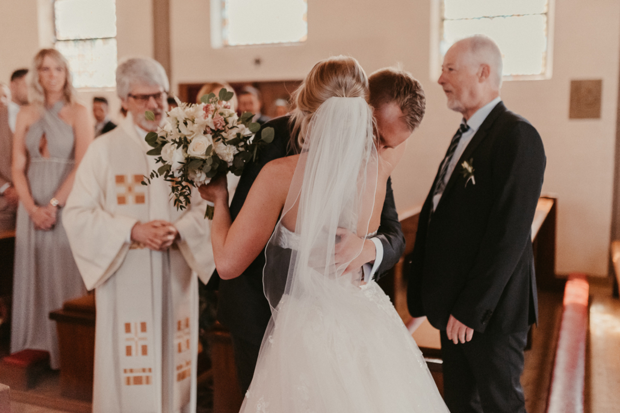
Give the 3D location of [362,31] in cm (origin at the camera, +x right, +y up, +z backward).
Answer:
(72, 240, -716)

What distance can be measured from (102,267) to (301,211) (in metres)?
1.37

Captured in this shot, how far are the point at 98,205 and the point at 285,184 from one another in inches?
52.0

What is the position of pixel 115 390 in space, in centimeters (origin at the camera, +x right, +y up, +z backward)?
(-96, -90, -256)

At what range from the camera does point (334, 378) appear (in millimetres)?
1475

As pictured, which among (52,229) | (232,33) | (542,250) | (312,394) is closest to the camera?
(312,394)

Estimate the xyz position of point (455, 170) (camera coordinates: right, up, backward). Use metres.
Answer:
(0.60, 0.15, -2.14)

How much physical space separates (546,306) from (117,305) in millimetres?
4375

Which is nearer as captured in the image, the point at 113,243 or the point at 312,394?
the point at 312,394

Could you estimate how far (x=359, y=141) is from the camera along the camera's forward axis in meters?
1.59

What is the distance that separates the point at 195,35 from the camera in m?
7.93

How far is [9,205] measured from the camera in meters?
3.38

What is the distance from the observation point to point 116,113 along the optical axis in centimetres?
824

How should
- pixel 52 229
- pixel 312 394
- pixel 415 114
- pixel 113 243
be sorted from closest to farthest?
1. pixel 312 394
2. pixel 415 114
3. pixel 113 243
4. pixel 52 229

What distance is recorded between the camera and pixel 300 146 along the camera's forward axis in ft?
5.69

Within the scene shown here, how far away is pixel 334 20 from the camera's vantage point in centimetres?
729

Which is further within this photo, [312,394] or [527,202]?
[527,202]

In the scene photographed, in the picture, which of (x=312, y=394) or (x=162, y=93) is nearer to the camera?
(x=312, y=394)

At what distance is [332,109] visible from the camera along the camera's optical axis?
5.01ft

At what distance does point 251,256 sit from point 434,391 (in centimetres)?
71

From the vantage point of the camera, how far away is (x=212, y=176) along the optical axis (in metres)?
1.73

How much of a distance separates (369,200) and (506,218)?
2.04 feet

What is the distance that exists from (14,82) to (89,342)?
1.79 m
